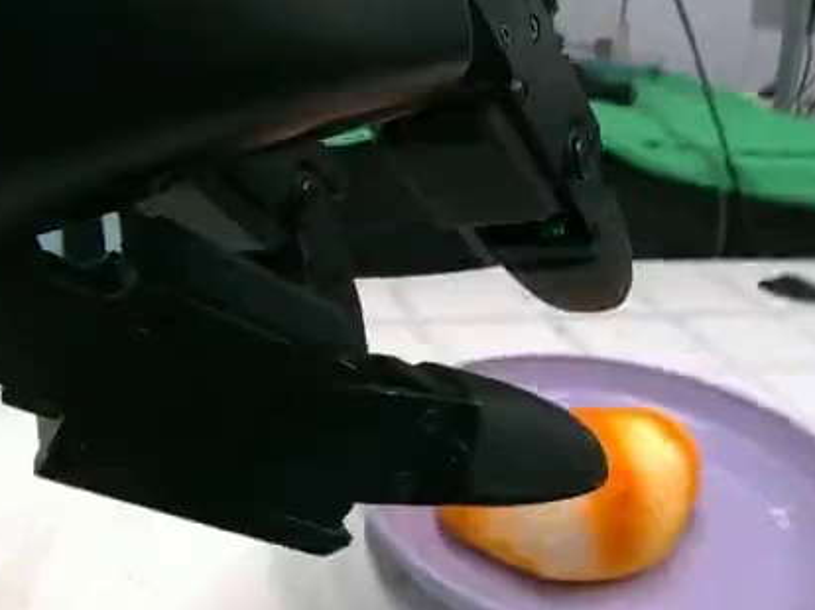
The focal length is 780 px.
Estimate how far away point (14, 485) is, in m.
0.30
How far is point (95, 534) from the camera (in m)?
0.28
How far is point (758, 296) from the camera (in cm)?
59.6
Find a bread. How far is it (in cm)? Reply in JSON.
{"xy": [613, 532], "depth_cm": 25.3}
